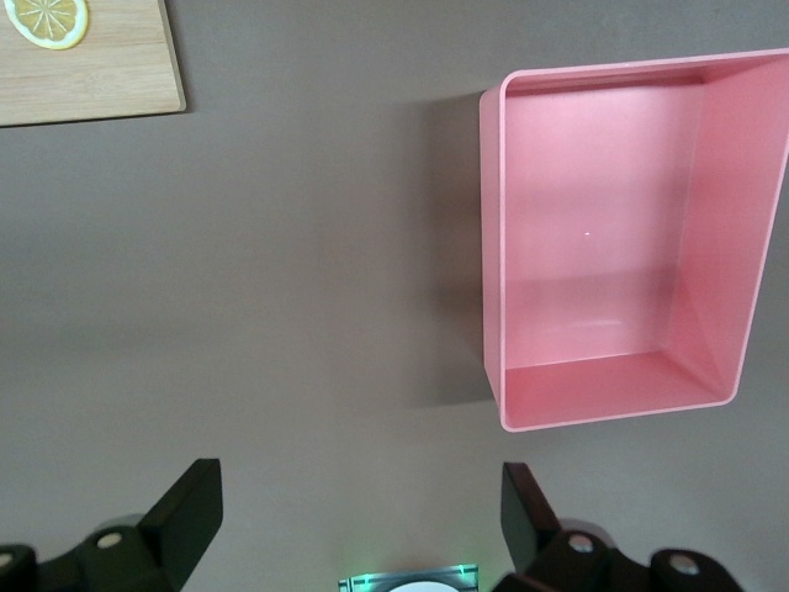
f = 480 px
the salmon-pink bin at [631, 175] side relative to gripper (left/right) = right
gripper lateral delta to the wooden board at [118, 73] (mm; positive means left) = 222
TCP to the salmon-pink bin along tool axis (mm) = 337
